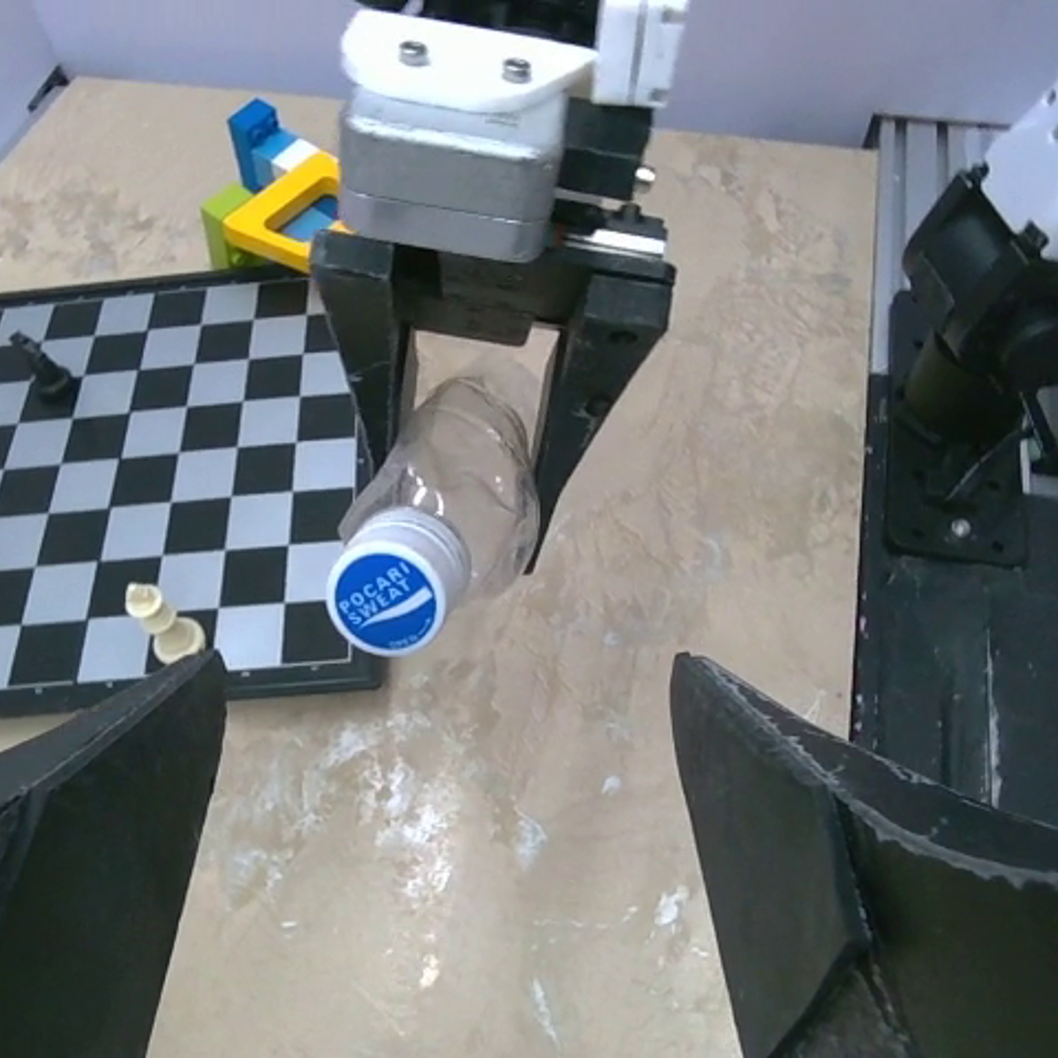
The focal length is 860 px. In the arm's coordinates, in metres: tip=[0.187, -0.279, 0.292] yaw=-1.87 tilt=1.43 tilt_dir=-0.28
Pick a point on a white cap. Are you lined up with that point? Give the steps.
White cap: at (397, 578)
Spot straight below the gripper: (531, 939)
Gap right in the image ≈ -0.017 m
Gap up in the image ≈ 0.041 m
Image right, in the arm's axes = (cos(yaw), sin(yaw)) = (cos(-1.87), sin(-1.87)) = (-0.295, -0.956)
Image up, in the arm's axes = (-sin(yaw), cos(yaw)) = (0.956, -0.295)
Move = gap right × image right + gap up × image up = -0.017 × (-0.295, -0.956) + 0.041 × (0.956, -0.295) = (0.044, 0.004) m
Target = tip + move = (0.187, -0.279) + (0.044, 0.004) = (0.231, -0.275) m
Length of the move = √(0.044² + 0.004²) = 0.044 m
Lined up (within 0.02 m)? 0.044 ≥ 0.02, so no
